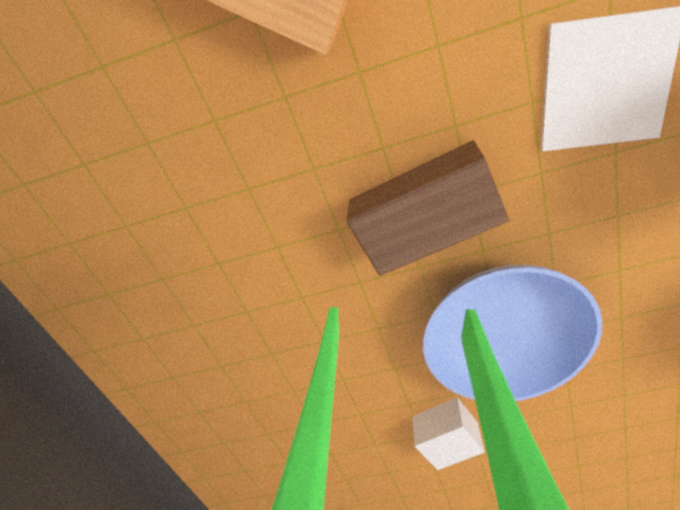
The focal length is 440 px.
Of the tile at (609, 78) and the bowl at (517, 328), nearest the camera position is the tile.
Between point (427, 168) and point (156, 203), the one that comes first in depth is point (427, 168).
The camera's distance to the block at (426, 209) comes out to 22.9 cm.
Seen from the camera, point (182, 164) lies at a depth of 26.3 cm.
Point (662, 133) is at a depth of 22.9 cm.
